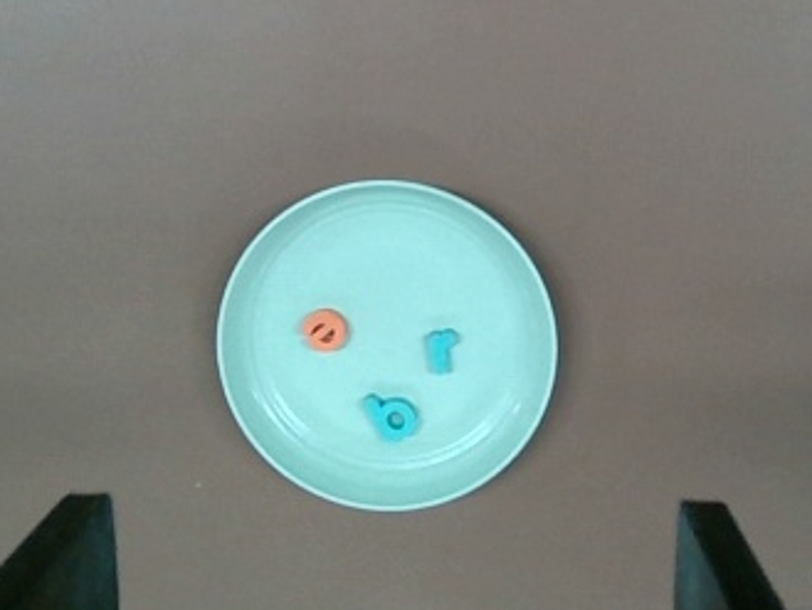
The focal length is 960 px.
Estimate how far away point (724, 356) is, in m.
0.569
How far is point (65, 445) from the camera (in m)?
0.597
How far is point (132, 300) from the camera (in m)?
0.584
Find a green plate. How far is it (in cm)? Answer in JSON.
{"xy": [381, 428], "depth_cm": 57.5}
